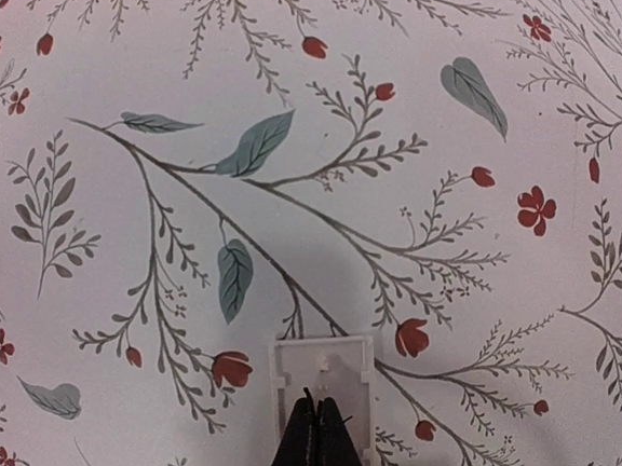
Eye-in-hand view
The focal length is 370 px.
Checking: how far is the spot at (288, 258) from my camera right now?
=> 104mm
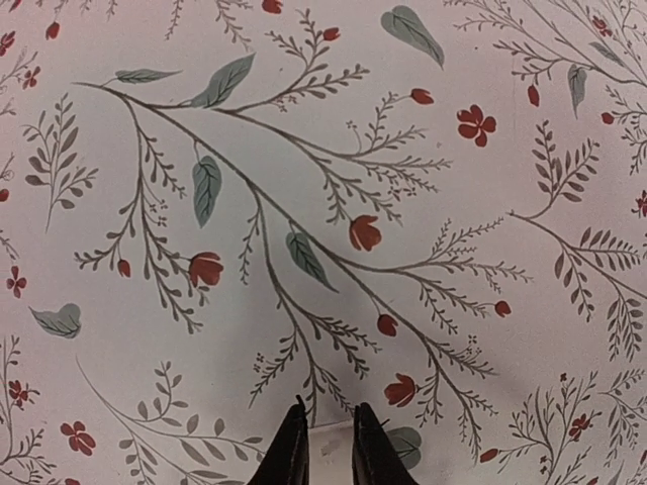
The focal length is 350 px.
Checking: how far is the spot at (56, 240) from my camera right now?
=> 104mm
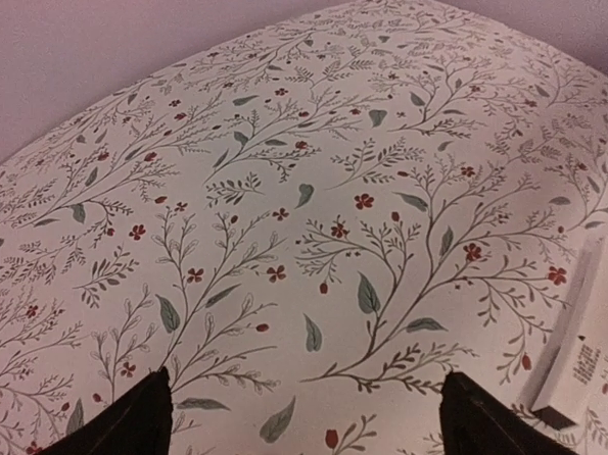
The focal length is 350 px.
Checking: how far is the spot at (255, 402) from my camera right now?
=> 192mm
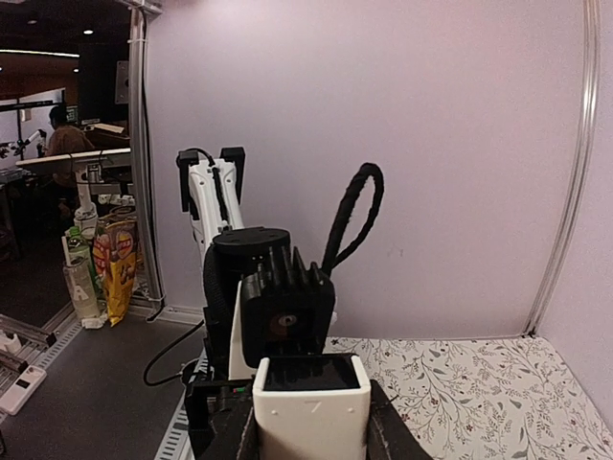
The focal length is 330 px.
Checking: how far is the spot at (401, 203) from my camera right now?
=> 672mm
